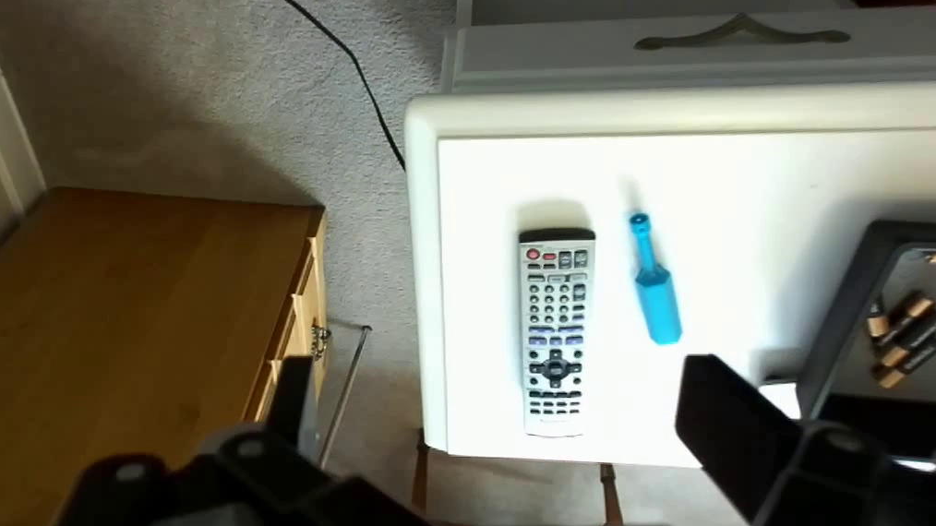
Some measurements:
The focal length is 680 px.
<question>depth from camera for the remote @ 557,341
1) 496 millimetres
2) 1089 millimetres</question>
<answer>1)</answer>
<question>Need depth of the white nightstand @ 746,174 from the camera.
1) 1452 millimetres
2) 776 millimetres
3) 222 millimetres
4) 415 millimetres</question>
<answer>4)</answer>
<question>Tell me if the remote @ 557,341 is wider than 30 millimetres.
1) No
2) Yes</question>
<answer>2)</answer>
